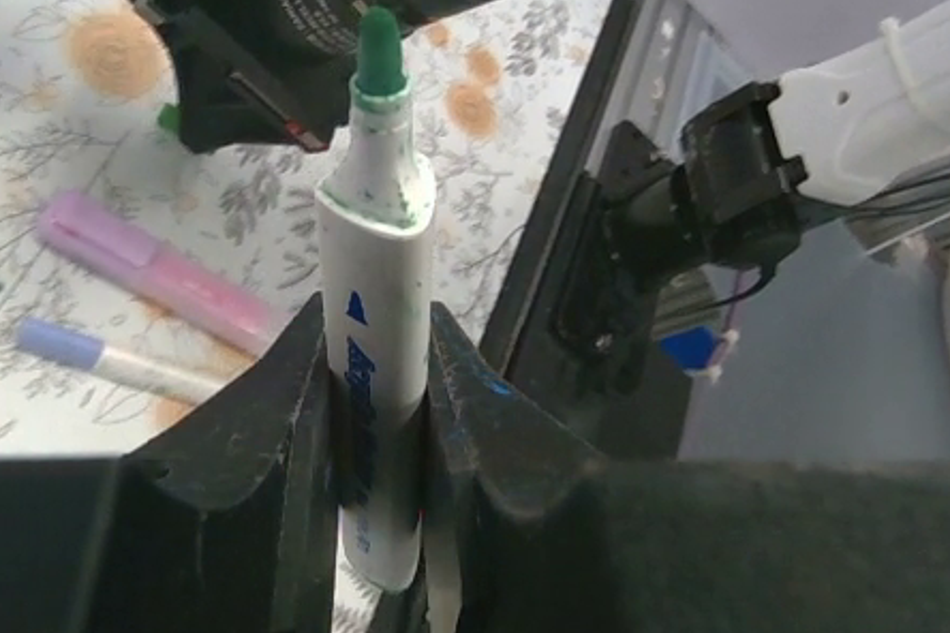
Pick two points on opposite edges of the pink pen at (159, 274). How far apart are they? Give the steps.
True size ≈ 2.3 cm
Endpoints: (145, 298), (174, 251)
Size in the image = sqrt((174 - 145)^2 + (298 - 251)^2) = 55 px
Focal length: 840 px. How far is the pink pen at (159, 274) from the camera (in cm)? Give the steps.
Distance from the camera = focal length * true size / size in the image = 840 * 2.3 / 55 = 35.1 cm
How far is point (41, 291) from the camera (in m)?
0.331
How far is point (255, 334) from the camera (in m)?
0.365
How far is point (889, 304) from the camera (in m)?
0.737
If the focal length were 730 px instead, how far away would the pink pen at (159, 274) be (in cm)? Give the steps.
Distance from the camera = focal length * true size / size in the image = 730 * 2.3 / 55 = 30.5 cm
